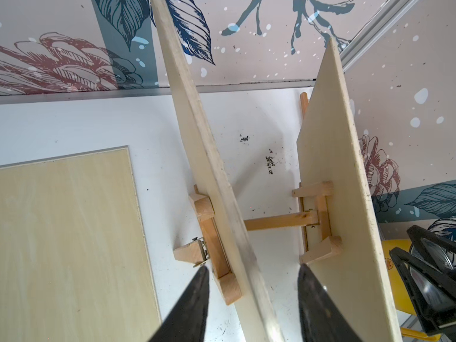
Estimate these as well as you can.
Suppose you drive the end effector forward by 0.3 m. Would you still come up short of the plywood board near (61, 280)? No.
How far does the plywood board near (61, 280) sit to either side of the jaws? A rough figure will do. Left: 0.30 m.
